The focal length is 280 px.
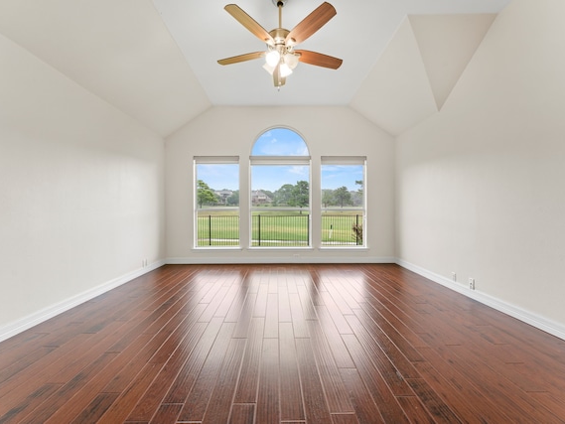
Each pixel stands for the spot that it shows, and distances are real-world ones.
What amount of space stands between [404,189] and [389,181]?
438 millimetres

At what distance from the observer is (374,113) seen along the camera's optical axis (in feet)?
16.8

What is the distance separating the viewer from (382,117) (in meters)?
5.09

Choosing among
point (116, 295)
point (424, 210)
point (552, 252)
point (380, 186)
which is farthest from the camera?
point (380, 186)

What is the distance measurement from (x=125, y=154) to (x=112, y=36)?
1.73 m

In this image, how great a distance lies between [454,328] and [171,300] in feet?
9.76

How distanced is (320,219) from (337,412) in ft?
13.8

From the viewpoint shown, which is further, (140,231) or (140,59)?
(140,231)

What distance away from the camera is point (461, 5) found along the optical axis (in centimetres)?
282

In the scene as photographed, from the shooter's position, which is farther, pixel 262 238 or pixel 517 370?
pixel 262 238

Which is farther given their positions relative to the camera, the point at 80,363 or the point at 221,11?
the point at 221,11

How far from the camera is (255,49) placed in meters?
3.57

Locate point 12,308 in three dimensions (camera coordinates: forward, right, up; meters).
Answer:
(2.37, -2.29, -0.82)

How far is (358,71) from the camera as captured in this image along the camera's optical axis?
4.18 m

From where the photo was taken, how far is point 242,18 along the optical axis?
236cm

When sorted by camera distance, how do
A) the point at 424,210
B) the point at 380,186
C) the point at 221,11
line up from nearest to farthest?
the point at 221,11 → the point at 424,210 → the point at 380,186

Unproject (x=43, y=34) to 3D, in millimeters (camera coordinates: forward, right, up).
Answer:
(2439, -2093, 1553)

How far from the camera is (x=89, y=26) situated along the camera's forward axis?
2.60 metres

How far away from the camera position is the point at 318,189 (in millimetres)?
5575

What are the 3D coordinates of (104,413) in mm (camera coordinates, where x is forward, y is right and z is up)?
(1474, -938, -1063)

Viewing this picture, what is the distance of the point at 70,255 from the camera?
302cm

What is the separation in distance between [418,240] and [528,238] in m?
2.06

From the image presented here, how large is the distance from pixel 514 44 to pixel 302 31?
2.07 m
